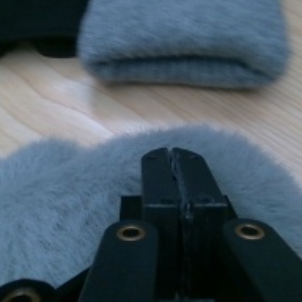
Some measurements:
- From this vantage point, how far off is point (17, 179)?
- 12 cm
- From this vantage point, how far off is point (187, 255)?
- 8 cm
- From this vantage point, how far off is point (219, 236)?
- 7 cm
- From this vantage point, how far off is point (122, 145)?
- 13 cm
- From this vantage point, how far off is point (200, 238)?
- 8 cm
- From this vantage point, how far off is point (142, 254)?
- 6 cm
